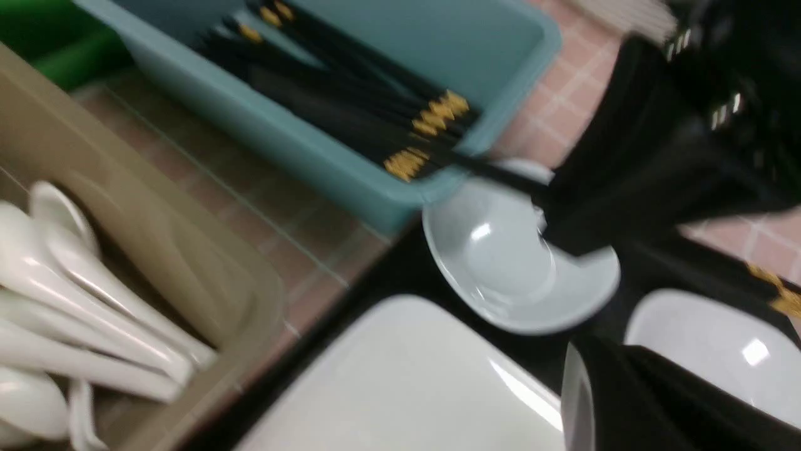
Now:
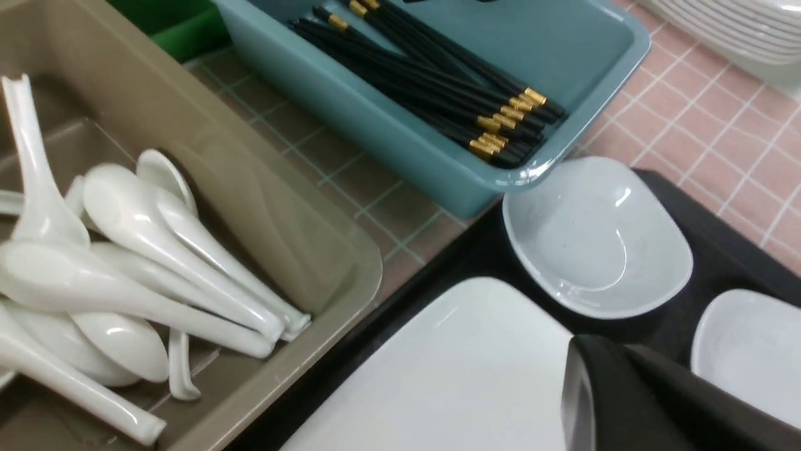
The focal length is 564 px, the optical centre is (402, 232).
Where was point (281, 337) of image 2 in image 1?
[189, 377]
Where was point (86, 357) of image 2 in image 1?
out of view
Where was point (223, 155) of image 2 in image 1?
[116, 187]
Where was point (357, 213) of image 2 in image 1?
[273, 235]
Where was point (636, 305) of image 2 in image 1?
[563, 316]
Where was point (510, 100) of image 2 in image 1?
[429, 104]
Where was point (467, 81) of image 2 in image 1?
[388, 90]
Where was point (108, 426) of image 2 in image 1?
out of view
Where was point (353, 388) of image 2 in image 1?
[270, 425]
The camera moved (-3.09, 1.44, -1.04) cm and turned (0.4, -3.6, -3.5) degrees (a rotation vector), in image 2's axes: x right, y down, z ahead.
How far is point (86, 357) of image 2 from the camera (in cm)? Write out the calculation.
In image 1: out of view, so can't triangulate
Depth ~ 30.1 cm
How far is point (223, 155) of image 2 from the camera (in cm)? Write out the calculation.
In image 1: (116, 187)
Lens distortion: small
With the camera's turn undone = (116, 187) rotated by (-0.4, 3.6, 3.5) degrees = (162, 176)
Disparity in x = 162 - 223 = -61 px
Pixels from centre = 162 - 402 = -240 px
Depth = (focal length * move right - pixels from centre * move ahead) / disparity = (564 * (-3.09) - (-240) * (-1.04)) / (-61) = (-1742.76 - 249.6) / (-61) = -1992.36 / (-61) = 32.7 cm
